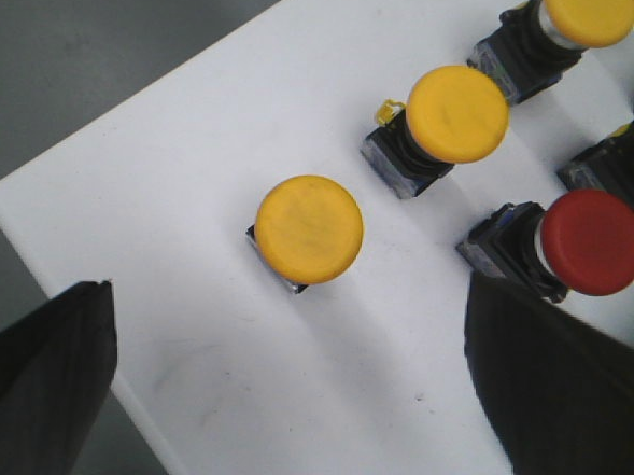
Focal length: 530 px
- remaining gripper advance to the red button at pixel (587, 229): 7.7 cm.
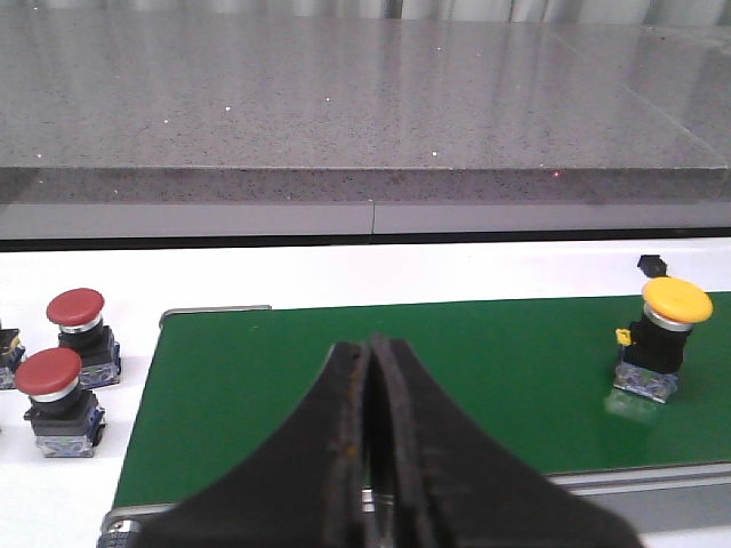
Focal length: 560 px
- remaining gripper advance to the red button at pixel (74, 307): 27.1 cm.
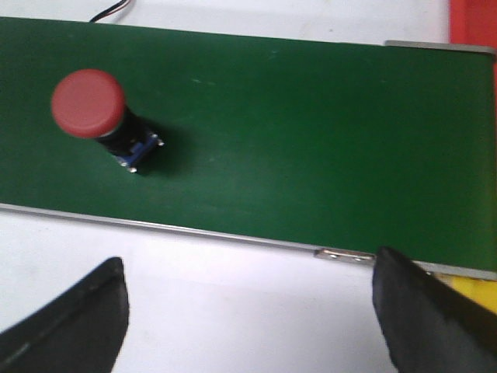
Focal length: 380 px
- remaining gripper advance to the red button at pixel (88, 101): 10.1 cm.
